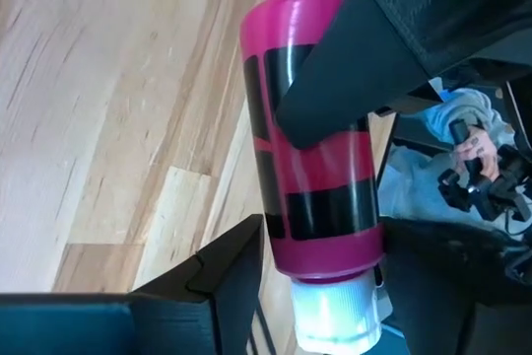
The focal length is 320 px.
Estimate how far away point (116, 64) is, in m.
0.156
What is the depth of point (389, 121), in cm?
48.3
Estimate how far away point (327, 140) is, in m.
0.085
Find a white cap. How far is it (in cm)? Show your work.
Location: (338, 316)
Endpoints: (294, 320), (377, 310)
Apparent size = sqrt((377 - 294)**2 + (320 - 310)**2) = 84 px
Real size ~ 2.6 cm
Depth = focal length * real size / apparent size = 320 * 2.6 / 84 = 9.9 cm
